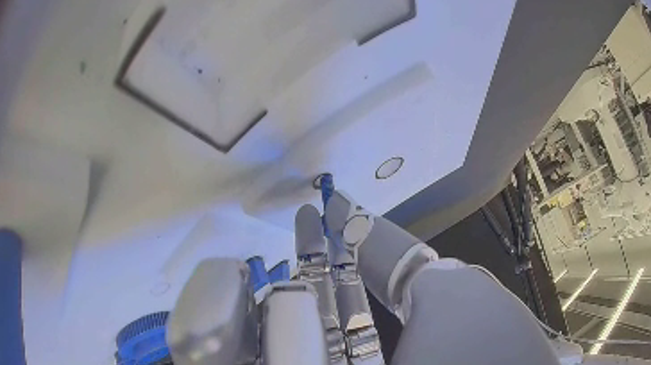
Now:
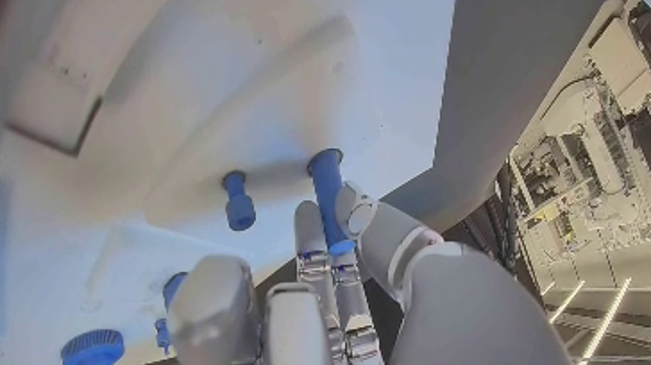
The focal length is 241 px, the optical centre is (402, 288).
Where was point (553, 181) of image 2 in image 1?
[567, 167]
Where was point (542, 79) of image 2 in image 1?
[561, 90]
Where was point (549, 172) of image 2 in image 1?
[564, 158]
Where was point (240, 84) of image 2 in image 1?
[349, 111]
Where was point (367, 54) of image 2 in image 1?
[436, 89]
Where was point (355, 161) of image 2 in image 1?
[409, 165]
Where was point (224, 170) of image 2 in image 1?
[318, 173]
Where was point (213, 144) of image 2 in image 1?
[317, 153]
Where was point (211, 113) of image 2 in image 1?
[323, 131]
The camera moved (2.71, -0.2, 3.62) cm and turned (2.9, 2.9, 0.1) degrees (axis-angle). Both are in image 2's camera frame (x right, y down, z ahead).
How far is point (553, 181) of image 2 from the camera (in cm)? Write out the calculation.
In image 1: (567, 167)
Lens distortion: too large to triangulate
Depth by eye ≈ 333.5 cm
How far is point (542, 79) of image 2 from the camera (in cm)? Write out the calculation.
In image 1: (561, 90)
Lens distortion: too large to triangulate
Depth by eye ≈ 17.0 cm
